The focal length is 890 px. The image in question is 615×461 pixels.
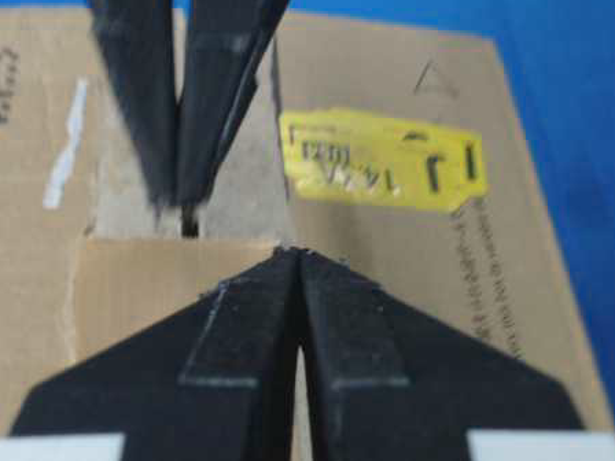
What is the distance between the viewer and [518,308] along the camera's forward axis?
233mm

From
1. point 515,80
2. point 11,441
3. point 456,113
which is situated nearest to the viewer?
point 11,441

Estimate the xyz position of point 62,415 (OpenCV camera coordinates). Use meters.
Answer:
(-0.025, 0.019, 0.089)

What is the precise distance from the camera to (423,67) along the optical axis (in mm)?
284

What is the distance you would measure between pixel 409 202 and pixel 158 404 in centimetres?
16.2

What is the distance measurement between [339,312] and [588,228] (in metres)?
0.297

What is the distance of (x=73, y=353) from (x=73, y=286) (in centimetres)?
1.7

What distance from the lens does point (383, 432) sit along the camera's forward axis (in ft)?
0.280

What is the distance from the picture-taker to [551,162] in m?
0.409

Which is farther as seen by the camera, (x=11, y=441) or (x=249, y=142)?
(x=249, y=142)

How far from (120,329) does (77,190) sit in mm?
45

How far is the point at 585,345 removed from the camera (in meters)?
0.231

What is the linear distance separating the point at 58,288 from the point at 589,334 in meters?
0.228

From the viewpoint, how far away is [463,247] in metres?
0.241

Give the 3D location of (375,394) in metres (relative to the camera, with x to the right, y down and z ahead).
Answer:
(0.007, 0.016, 0.089)

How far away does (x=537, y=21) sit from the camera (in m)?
0.469

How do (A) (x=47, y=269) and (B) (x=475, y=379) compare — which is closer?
(B) (x=475, y=379)

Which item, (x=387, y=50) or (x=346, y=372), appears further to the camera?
(x=387, y=50)

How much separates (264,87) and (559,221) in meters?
0.181

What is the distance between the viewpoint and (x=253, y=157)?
0.244 meters

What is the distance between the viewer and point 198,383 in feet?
0.305

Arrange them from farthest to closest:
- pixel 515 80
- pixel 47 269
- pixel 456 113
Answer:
pixel 515 80
pixel 456 113
pixel 47 269

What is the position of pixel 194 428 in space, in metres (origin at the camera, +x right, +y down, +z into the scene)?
(-0.011, 0.019, 0.087)
